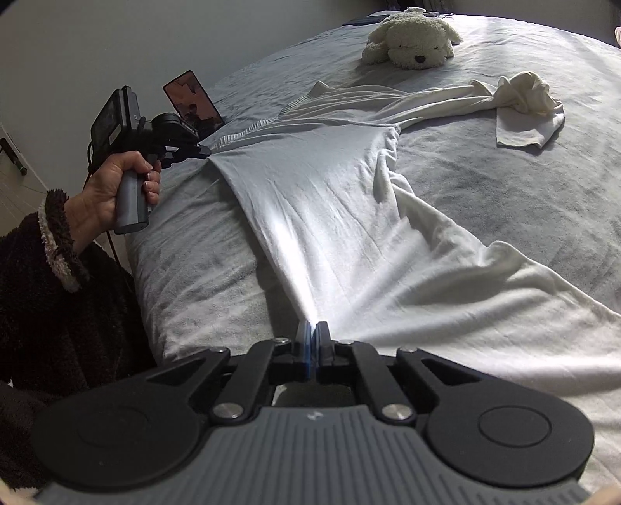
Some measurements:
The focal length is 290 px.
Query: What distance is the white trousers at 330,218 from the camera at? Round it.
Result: 24 cm
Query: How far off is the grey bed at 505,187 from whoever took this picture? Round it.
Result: 20 cm
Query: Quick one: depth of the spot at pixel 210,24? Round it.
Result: 129 cm
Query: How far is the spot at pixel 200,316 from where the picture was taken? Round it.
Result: 22 cm
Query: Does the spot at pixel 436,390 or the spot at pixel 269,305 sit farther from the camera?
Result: The spot at pixel 269,305
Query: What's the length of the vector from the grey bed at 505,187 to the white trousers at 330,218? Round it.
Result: 16 cm
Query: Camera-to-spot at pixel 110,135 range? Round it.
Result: 26 cm
